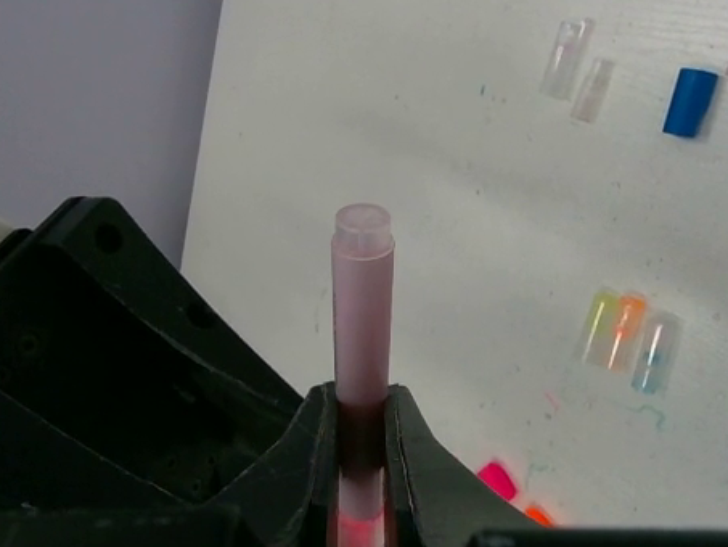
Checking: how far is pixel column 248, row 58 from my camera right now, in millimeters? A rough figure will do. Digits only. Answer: 597
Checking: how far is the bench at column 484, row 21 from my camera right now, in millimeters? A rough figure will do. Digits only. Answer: 389
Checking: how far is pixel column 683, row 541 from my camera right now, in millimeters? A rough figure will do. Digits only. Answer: 33
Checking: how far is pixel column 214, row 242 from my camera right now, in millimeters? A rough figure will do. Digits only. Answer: 675
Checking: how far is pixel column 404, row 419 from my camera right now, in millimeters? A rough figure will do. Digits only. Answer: 116
